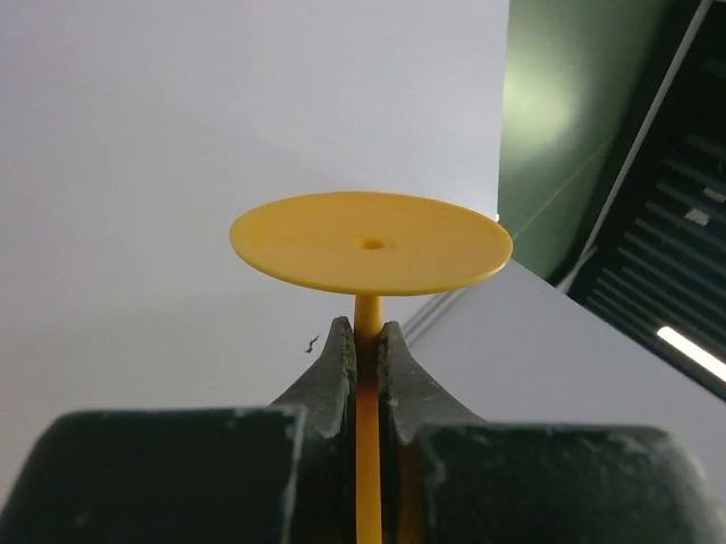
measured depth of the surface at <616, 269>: 9.7 feet.
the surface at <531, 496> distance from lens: 0.1 feet.
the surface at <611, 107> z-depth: 5.1 feet.
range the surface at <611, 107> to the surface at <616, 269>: 5.6 feet.
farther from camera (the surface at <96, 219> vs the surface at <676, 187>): The surface at <676, 187>.
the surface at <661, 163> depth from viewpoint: 7.0 feet.
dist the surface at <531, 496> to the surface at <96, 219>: 1.2 feet.
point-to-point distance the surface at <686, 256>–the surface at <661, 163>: 2.3 feet.
